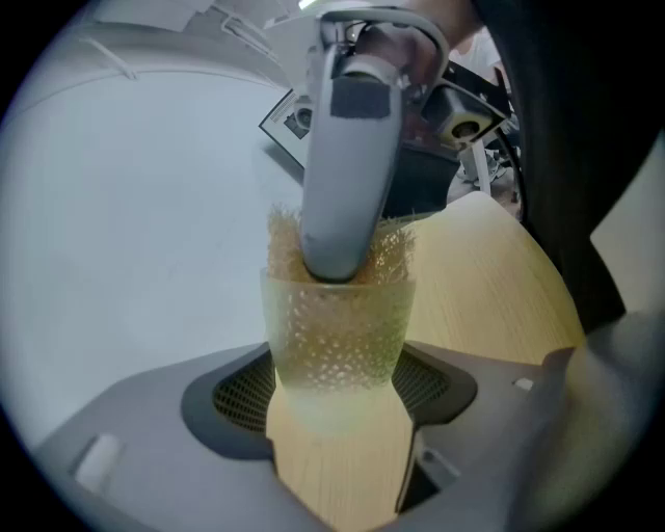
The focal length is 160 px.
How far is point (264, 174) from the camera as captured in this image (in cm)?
69.2

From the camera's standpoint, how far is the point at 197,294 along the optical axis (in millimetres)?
323

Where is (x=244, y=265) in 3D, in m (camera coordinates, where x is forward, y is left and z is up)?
(0.461, 0.275, -0.003)

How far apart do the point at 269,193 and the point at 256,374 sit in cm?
76.4

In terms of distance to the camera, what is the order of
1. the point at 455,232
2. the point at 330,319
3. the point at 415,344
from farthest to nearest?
the point at 455,232 → the point at 415,344 → the point at 330,319

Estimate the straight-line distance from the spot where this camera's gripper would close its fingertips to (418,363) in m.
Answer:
0.061

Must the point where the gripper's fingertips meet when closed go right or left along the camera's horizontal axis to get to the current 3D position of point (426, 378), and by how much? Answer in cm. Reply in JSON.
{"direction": "right", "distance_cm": 3.3}

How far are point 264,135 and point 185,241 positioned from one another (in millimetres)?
938

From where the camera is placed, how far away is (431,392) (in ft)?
0.158

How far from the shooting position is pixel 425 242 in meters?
0.243

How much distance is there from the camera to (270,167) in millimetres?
752

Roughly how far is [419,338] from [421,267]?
108mm

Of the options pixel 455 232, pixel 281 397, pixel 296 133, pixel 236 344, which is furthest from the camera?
pixel 296 133

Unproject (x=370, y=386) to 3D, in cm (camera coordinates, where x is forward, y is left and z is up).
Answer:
(6.3, -1.9, -5.8)

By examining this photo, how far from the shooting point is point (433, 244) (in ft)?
0.756

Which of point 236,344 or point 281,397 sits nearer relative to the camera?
point 281,397

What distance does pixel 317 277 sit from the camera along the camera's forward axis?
2.51 inches

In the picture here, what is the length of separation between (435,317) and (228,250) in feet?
1.742

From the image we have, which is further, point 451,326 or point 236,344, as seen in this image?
point 236,344

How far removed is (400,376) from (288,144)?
100.3 centimetres

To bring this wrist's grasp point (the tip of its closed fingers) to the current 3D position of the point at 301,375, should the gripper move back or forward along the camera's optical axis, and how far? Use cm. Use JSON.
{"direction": "back", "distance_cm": 5.1}

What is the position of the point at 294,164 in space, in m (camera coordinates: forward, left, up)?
(0.980, 0.259, 0.702)

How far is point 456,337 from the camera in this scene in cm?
14.3

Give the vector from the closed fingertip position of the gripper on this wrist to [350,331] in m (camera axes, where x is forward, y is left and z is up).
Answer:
(-0.056, 0.001, 0.029)

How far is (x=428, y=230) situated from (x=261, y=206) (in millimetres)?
615

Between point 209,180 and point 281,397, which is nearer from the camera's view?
point 281,397

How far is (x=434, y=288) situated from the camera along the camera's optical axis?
0.638 ft
